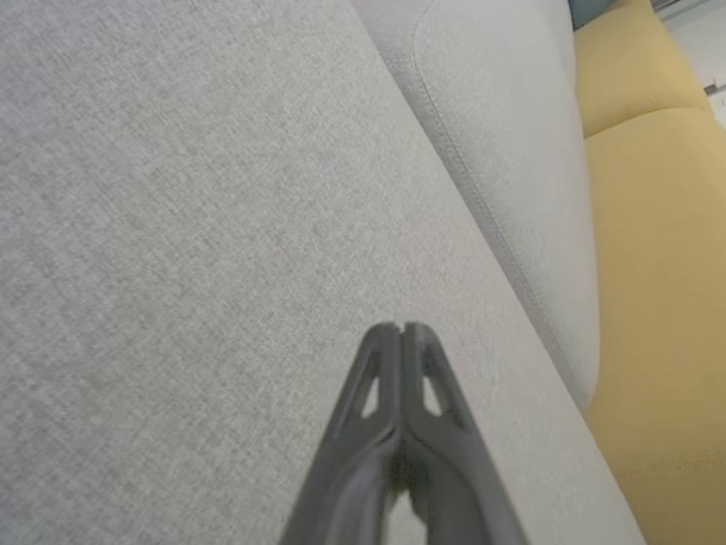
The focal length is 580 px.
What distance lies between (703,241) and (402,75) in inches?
28.01

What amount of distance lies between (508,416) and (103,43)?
267 mm

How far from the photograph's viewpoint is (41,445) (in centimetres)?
13.0

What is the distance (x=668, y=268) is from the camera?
977 millimetres

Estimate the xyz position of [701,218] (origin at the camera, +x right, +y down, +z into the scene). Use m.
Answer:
(0.624, -0.100, 1.036)

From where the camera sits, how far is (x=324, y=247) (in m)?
0.235

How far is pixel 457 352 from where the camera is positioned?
302 mm

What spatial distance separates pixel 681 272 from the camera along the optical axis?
95.2 cm

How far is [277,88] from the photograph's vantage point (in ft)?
0.814

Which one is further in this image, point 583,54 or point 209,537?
point 583,54

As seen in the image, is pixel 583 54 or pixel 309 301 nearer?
pixel 309 301

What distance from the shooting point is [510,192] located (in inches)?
24.98

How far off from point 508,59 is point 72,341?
75.7cm

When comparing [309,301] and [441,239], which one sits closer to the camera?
[309,301]

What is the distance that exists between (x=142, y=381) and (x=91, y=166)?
60mm

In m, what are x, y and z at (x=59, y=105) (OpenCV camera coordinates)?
(-0.081, -0.045, 0.160)

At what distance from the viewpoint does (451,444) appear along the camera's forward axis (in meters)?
0.074

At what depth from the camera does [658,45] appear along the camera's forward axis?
1870 millimetres

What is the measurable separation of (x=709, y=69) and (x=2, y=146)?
2.735 meters

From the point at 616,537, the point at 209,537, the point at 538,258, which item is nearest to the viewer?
the point at 209,537

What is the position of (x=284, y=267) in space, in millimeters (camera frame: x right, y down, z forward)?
(-28, -2, 211)

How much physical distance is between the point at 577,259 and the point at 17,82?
0.719 m

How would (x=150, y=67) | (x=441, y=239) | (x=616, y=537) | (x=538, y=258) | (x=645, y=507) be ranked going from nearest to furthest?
(x=150, y=67) < (x=441, y=239) < (x=616, y=537) < (x=538, y=258) < (x=645, y=507)
